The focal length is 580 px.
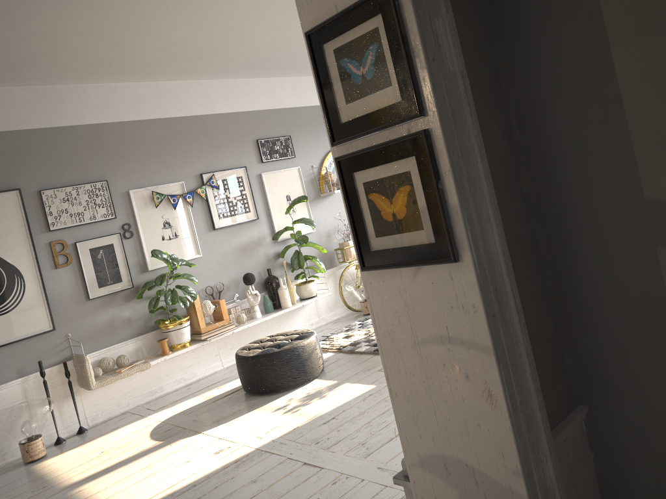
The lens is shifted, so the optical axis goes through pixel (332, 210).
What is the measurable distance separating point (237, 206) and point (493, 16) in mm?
4754

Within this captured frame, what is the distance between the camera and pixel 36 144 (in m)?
5.01

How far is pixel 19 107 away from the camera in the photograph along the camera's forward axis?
16.3ft

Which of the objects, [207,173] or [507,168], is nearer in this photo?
[507,168]

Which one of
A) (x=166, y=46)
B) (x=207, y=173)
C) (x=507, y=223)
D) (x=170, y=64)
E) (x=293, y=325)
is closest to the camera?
(x=507, y=223)

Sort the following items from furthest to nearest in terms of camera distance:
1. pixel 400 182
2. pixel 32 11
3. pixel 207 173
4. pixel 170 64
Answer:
1. pixel 207 173
2. pixel 170 64
3. pixel 32 11
4. pixel 400 182

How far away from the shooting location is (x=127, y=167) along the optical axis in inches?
217

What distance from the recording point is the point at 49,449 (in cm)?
458

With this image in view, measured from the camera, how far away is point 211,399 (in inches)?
192

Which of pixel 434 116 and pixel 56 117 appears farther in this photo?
pixel 56 117

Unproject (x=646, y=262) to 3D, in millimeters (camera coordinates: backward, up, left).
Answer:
(-1602, -145, -874)

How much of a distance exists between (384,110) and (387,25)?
0.74 ft

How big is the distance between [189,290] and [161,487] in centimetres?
226

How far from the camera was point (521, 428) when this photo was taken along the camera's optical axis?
4.99 feet

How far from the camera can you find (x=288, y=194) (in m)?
6.75

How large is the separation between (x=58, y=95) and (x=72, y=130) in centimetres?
33

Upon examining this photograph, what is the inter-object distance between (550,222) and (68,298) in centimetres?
444

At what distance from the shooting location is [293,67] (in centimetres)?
663

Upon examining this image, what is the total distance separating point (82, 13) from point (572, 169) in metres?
3.39

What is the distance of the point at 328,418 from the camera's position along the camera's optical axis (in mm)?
3830

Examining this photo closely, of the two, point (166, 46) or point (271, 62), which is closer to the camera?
point (166, 46)

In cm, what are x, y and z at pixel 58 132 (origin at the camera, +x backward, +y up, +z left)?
(-515, 70, 245)

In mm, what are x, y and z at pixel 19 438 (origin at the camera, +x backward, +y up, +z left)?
(-4324, -1720, 2353)
